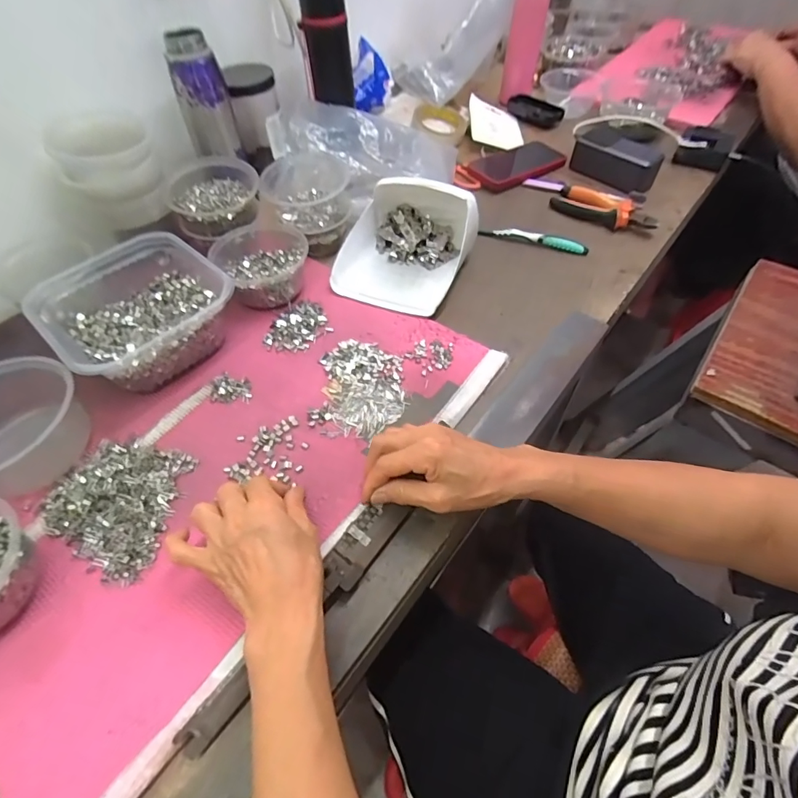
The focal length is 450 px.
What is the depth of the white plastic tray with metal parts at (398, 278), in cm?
57.3
